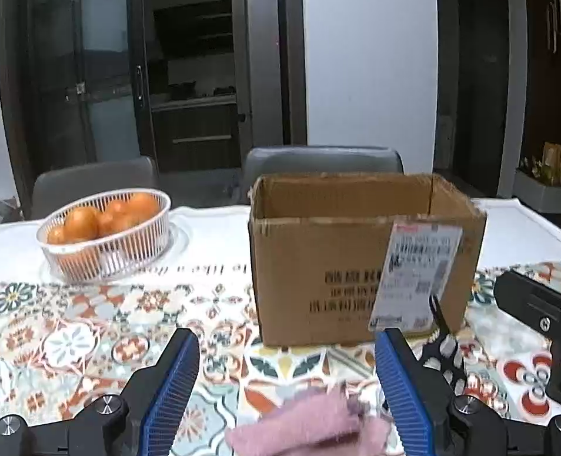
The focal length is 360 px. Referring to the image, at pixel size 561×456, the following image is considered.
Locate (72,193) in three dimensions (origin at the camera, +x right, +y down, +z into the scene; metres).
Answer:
(-0.513, -0.090, 0.785)

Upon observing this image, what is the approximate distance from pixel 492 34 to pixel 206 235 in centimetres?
307.4

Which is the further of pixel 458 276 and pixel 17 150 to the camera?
pixel 17 150

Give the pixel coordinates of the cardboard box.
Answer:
[350, 266]

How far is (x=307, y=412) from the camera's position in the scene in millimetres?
261

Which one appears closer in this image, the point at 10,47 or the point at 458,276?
the point at 458,276

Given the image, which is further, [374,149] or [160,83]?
[160,83]

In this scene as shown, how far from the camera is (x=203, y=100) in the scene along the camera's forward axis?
3230mm

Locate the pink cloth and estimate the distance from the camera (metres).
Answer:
(309, 431), 0.243 metres

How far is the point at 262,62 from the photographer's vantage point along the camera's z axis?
60.46 inches

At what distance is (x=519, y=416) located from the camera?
25.6cm

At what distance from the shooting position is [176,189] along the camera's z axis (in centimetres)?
311.3

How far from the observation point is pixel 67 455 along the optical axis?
5.7cm

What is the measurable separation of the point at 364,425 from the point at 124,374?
25.2 cm

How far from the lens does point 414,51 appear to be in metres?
1.342

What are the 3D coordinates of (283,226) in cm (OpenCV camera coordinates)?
(0.3, -0.2, 31.7)

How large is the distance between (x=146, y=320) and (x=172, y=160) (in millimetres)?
3239

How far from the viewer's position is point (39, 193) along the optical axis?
0.779 metres

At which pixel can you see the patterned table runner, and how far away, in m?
[15,343], 0.376 m

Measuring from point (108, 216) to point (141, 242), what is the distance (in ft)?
0.388
